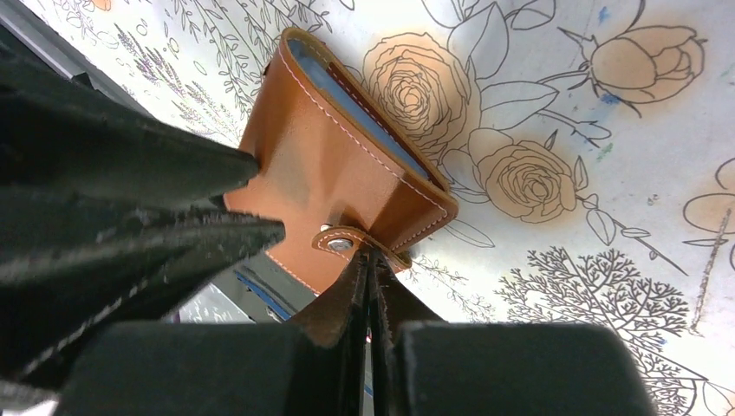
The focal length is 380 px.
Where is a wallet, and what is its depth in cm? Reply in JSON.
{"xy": [350, 185], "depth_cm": 13.0}
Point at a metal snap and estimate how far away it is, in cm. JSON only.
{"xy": [341, 244], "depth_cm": 14.9}
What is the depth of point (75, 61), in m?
0.242
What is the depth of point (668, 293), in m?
0.102
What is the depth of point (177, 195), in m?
0.136
